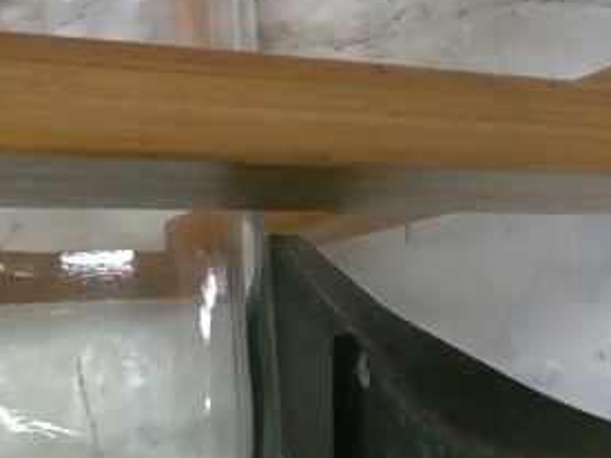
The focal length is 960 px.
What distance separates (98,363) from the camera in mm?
105

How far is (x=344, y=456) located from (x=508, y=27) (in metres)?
0.13

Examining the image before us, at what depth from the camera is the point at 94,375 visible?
105 millimetres

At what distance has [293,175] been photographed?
0.08 meters

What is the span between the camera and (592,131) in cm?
9.6

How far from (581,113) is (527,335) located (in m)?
0.12

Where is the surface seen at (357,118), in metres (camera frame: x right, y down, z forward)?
(0.004, -0.009, 0.080)

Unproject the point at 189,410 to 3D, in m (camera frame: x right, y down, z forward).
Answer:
(-0.014, 0.020, 0.111)

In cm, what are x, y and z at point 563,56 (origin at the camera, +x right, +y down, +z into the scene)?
(5.2, -3.6, 21.1)

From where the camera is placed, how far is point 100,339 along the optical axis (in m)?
0.11

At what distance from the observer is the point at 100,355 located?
0.11 metres

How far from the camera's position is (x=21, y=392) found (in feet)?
0.34

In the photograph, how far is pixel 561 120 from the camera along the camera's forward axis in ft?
0.31

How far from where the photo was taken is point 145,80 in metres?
0.07
